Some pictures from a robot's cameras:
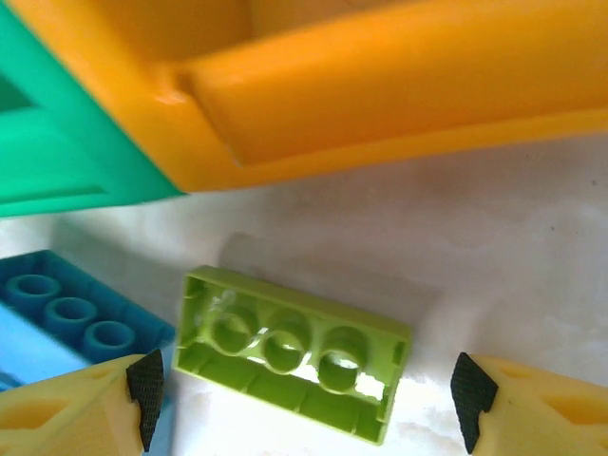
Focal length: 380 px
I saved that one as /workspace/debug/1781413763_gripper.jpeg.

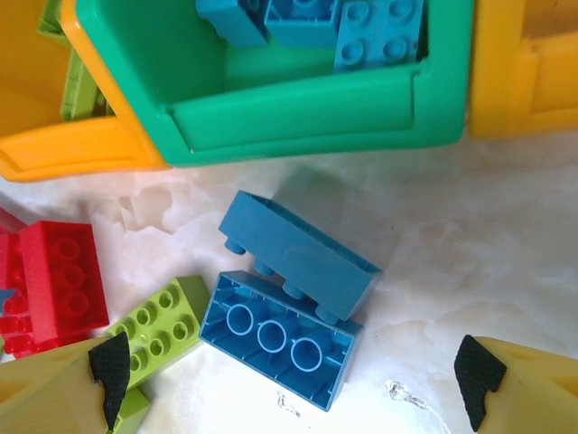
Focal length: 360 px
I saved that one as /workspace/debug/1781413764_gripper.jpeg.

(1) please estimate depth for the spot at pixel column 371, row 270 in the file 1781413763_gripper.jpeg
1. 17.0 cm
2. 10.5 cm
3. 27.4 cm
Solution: 2. 10.5 cm
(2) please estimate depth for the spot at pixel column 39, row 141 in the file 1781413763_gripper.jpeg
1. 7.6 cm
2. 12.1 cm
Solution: 1. 7.6 cm
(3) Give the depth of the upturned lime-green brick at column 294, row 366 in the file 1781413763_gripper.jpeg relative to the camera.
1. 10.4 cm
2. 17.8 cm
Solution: 1. 10.4 cm
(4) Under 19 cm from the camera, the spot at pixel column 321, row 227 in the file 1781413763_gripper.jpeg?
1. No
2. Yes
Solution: 2. Yes
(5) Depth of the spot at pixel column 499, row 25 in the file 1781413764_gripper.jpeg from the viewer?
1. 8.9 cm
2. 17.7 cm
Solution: 1. 8.9 cm
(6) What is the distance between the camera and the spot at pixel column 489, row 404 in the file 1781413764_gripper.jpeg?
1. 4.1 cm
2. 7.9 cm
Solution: 2. 7.9 cm
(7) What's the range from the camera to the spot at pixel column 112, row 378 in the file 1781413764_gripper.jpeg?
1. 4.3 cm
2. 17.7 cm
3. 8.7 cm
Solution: 3. 8.7 cm
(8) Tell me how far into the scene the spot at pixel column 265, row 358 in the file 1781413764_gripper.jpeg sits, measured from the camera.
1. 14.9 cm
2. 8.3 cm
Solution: 1. 14.9 cm
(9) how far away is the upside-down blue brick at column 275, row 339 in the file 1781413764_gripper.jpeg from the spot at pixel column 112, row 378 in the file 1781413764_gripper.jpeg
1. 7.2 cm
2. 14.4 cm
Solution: 1. 7.2 cm
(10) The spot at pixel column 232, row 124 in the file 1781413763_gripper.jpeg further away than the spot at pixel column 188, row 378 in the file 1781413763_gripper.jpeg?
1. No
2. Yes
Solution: 1. No
